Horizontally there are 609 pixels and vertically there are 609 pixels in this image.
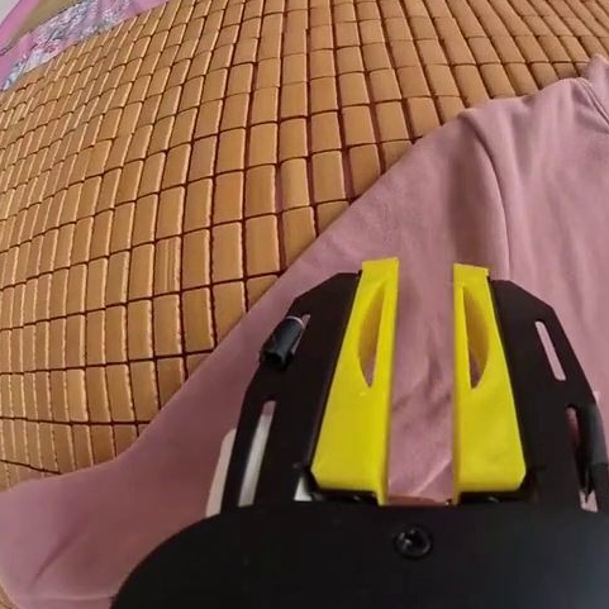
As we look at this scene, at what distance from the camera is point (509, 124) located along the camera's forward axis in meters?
0.195

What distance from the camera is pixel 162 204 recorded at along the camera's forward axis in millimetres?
277

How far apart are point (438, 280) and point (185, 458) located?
0.191 metres

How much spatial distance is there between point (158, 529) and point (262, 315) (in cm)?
16.7

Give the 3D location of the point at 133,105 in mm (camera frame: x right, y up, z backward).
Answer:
(-195, 193, -331)

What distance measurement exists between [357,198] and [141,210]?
18.0 centimetres

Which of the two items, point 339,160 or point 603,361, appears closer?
point 603,361

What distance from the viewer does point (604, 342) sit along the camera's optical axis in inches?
6.36

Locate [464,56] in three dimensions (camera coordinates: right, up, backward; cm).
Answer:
(12.7, 22.2, -24.3)

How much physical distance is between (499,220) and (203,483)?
0.242 metres

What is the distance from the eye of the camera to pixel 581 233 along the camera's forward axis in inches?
6.91

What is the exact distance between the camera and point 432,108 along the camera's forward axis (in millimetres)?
234

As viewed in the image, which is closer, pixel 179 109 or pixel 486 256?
pixel 486 256

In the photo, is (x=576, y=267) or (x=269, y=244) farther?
(x=269, y=244)

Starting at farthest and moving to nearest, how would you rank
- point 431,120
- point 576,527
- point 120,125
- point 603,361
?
point 120,125 → point 431,120 → point 603,361 → point 576,527

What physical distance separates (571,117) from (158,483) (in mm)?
392

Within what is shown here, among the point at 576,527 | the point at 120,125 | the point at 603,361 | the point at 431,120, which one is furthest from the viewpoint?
the point at 120,125

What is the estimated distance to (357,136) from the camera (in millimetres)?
243

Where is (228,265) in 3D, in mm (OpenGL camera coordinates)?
(-52, 25, -246)

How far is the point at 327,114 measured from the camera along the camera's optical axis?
257 millimetres

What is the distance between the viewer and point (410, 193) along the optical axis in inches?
8.21

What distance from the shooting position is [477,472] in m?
0.059

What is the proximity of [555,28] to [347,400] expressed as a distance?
41.4 cm
